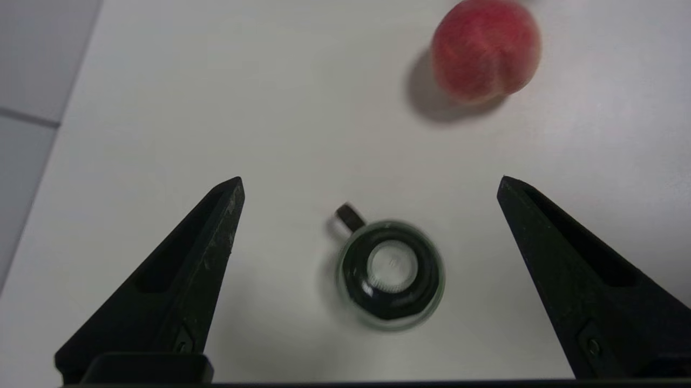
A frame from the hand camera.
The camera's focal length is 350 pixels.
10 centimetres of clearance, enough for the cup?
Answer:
Yes
